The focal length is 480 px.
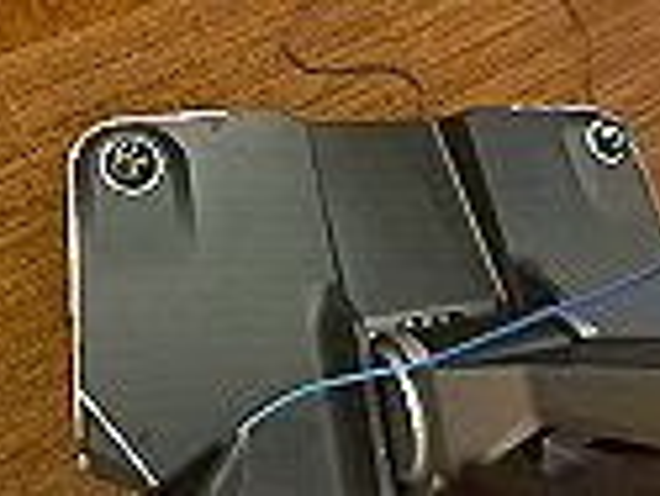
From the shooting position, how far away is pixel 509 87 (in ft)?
2.22

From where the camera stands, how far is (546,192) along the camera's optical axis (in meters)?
0.55

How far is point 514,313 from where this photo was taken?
1.438ft

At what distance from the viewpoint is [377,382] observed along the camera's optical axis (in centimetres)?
36.7

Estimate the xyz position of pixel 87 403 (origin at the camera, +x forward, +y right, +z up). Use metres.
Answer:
(0.367, -0.189, -0.121)

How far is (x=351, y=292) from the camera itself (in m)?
0.46

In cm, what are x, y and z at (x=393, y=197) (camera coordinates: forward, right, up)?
(52.9, 6.9, 5.5)

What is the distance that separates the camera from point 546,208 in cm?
54.4

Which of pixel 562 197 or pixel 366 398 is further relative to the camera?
pixel 562 197

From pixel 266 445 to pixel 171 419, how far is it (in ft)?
0.26

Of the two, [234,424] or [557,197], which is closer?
[234,424]

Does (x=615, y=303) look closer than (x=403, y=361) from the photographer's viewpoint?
No

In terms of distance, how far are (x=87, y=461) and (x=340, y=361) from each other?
0.712ft

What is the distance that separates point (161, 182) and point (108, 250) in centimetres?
7.7

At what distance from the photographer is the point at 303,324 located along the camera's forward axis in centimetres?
42.0

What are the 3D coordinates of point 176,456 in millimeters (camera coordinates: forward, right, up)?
(369, -119, -163)

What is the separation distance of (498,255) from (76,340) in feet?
1.36

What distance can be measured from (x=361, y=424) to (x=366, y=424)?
0.04m

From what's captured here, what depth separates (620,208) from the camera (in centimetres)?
57.4

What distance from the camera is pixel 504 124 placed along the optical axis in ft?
1.86

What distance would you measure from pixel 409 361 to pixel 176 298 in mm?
201
